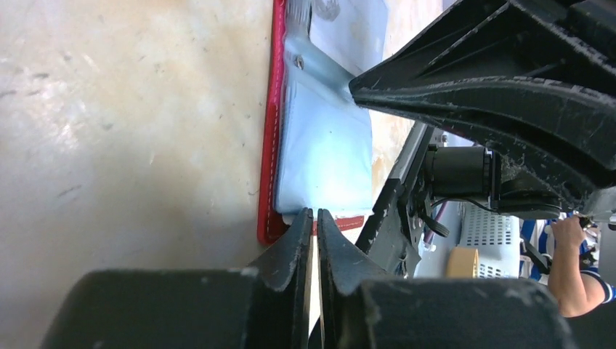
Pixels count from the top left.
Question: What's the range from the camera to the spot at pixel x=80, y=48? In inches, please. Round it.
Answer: 3 inches

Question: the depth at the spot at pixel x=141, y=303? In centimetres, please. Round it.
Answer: 3 centimetres

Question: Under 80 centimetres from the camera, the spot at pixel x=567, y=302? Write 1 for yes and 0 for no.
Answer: 0

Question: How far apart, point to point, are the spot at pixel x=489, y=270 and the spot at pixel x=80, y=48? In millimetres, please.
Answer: 686 millimetres

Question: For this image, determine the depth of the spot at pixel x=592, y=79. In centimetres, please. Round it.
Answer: 10 centimetres

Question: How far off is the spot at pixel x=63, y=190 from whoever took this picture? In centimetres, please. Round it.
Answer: 7 centimetres

